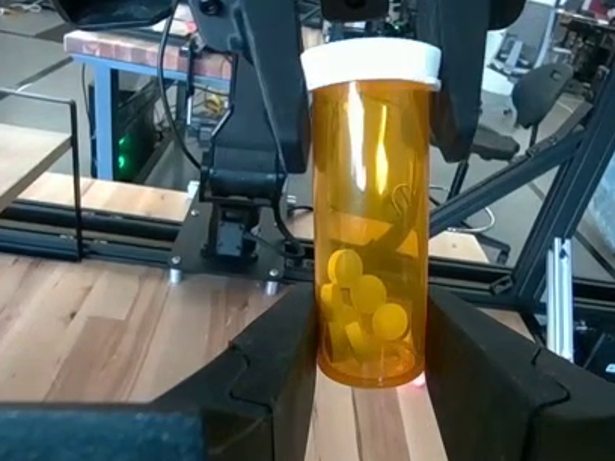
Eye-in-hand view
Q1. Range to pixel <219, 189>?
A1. Looks like 52.2 centimeters.

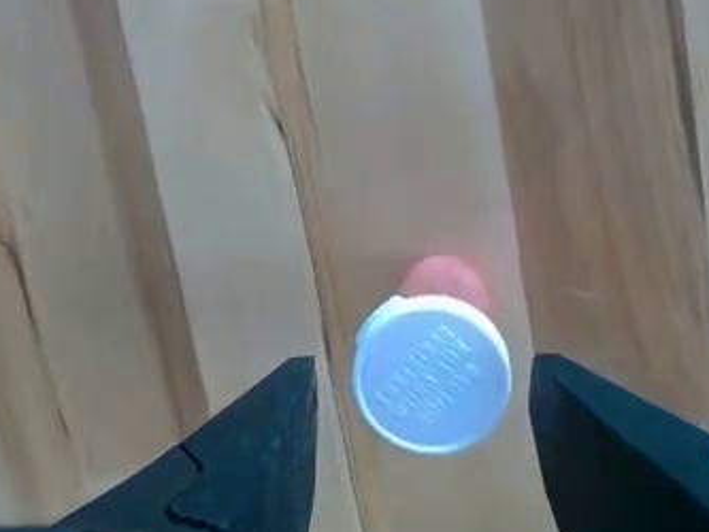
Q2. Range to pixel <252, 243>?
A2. Looks like 18.5 centimeters.

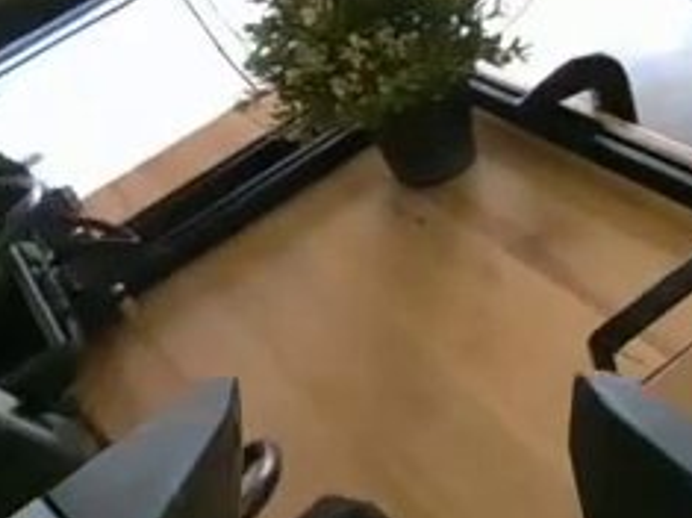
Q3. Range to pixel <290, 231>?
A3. Looks like 70.9 centimeters.

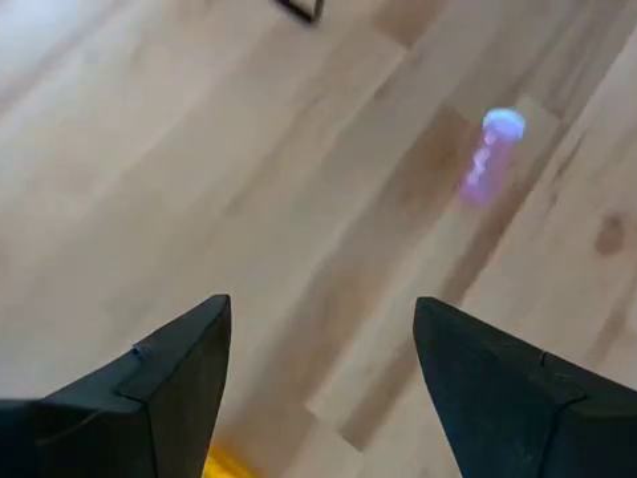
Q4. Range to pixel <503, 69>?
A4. Looks like 33.9 centimeters.

